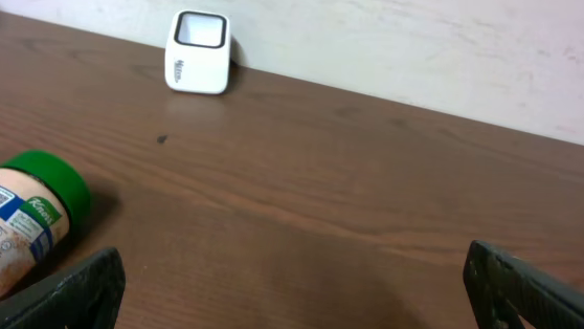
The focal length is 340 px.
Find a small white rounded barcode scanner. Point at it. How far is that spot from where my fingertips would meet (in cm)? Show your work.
Where the fingertips would meet: pixel (287, 276), depth ≈ 9.5 cm
Small white rounded barcode scanner: pixel (199, 37), depth ≈ 49.3 cm
Forward = object depth - fingertip depth = 49.3 - 9.5 = 39.8 cm
Right of the fingertips ≈ -12.9 cm
Down from the fingertips ≈ -20.1 cm
Straight-line distance = sqrt(forward^2 + right^2 + down^2) = sqrt(39.8^2 + (-12.9)^2 + (-20.1)^2) = 46.4 cm
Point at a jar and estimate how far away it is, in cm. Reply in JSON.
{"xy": [24, 203], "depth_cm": 21.1}
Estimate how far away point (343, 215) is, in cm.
33.4
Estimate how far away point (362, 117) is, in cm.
51.1
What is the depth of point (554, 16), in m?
0.469
